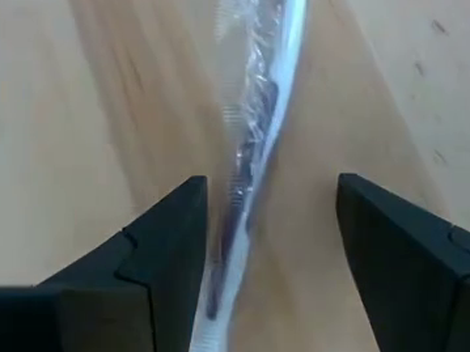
How far to the side of the end effector does the wrap at (215, 284) lie? [millimeters] Return JSON. Use signs: + is right.
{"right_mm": -17}
How far away from the viewer does the wrap at (215, 284) sit? [millimeters] Return JSON.
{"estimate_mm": 106}
